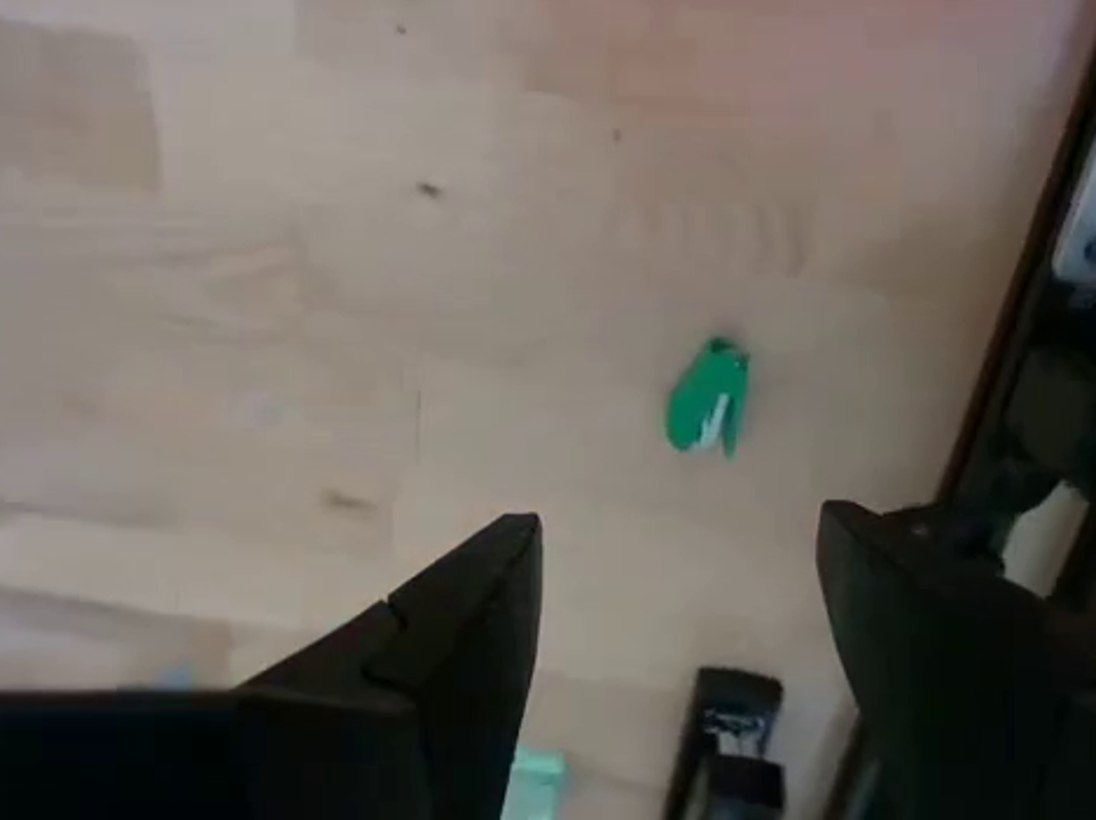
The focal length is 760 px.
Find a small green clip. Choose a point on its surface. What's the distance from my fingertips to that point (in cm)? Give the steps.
Where the fingertips would meet: at (678, 531), depth ~ 10.9 cm
Small green clip: at (704, 412), depth ~ 25.8 cm
Forward = object depth - fingertip depth = 25.8 - 10.9 = 14.9 cm
Right of the fingertips ~ 2.3 cm
Down from the fingertips ~ -1.5 cm
Straight-line distance = sqrt(forward**2 + right**2 + down**2) = sqrt(14.9**2 + 2.3**2 + (-1.5)**2) = 15.2 cm
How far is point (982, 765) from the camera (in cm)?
6.8
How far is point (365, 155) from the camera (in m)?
0.243
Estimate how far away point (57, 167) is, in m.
0.255
